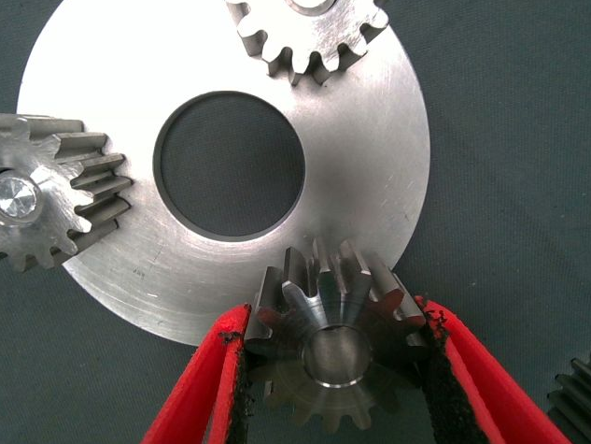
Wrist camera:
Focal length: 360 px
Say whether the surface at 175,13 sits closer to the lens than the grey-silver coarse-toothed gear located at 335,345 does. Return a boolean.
false
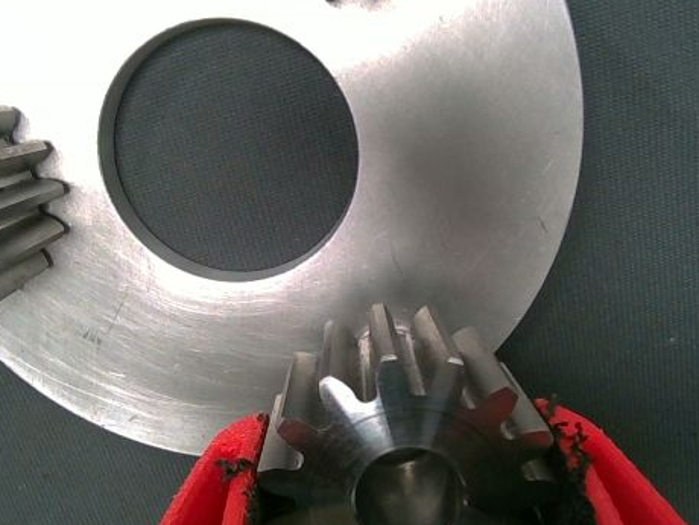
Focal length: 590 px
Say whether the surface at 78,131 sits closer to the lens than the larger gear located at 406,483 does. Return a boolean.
false
